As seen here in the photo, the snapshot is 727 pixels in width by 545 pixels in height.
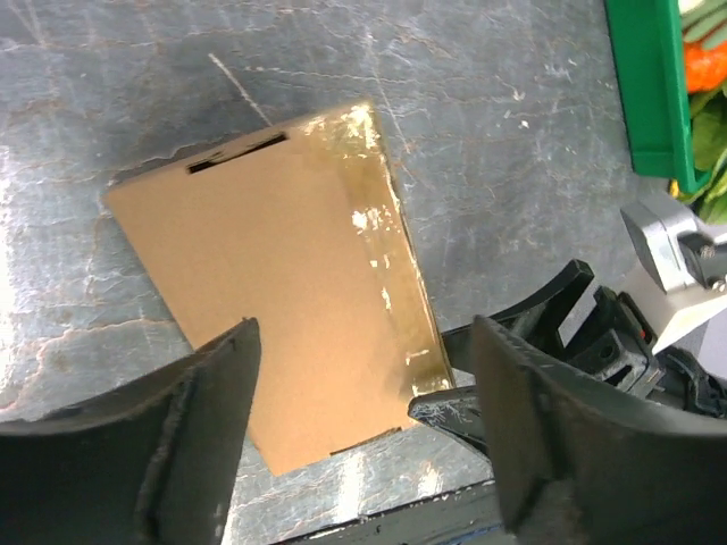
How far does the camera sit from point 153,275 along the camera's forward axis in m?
0.220

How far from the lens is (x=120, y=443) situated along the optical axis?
66 millimetres

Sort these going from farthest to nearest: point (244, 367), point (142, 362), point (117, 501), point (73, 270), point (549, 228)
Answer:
point (549, 228) > point (142, 362) > point (73, 270) > point (244, 367) > point (117, 501)

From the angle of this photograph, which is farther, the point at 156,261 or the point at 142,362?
the point at 142,362

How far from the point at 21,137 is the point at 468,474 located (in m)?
0.443

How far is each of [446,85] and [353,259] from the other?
17.3 centimetres

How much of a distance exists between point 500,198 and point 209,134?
0.789 ft

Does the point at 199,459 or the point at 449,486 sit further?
the point at 449,486

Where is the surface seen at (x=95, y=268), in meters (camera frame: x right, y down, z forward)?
(-0.146, -0.003, 0.235)

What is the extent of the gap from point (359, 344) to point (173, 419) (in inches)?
6.81

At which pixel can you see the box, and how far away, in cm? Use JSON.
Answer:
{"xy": [284, 295], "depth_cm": 23.4}

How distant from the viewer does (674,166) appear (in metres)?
0.424

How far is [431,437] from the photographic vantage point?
15.91 inches

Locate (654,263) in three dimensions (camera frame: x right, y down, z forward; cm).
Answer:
(13.8, -0.5, 21.4)

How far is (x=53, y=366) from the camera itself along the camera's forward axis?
23.5 cm

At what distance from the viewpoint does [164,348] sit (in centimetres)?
26.3

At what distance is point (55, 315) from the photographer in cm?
23.0

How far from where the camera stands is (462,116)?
13.33 inches
